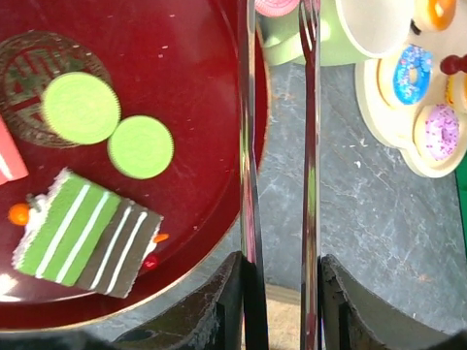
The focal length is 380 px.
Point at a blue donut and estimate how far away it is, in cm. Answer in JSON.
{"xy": [416, 58], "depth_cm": 40.7}
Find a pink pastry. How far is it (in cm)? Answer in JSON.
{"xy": [277, 0], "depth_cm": 22.1}
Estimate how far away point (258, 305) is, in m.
0.13
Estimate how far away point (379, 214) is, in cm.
47.2
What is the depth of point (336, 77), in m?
0.39
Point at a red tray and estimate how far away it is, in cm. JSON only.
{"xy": [160, 37], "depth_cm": 27.4}
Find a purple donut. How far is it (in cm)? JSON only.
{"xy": [441, 123], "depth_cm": 45.8}
